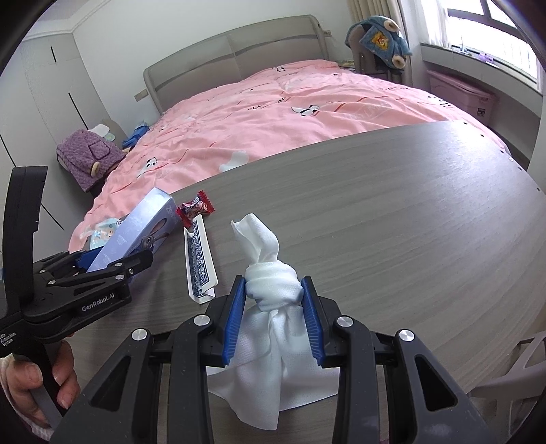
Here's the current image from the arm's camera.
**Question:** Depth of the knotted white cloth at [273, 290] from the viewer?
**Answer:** 10.5 cm

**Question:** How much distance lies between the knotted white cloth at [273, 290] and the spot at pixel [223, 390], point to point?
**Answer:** 7.3 cm

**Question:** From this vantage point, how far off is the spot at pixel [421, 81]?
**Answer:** 130.1 cm

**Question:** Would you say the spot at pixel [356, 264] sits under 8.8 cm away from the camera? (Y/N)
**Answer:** N

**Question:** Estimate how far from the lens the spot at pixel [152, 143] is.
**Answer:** 85.6 cm

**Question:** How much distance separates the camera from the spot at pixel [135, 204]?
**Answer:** 47.9 cm

